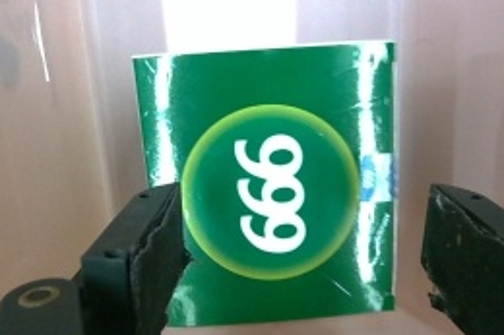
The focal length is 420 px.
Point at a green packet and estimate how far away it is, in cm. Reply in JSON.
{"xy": [268, 121], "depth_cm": 12.3}
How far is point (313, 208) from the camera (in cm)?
12.9
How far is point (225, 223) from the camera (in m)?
0.129
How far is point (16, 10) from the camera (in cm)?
18.2
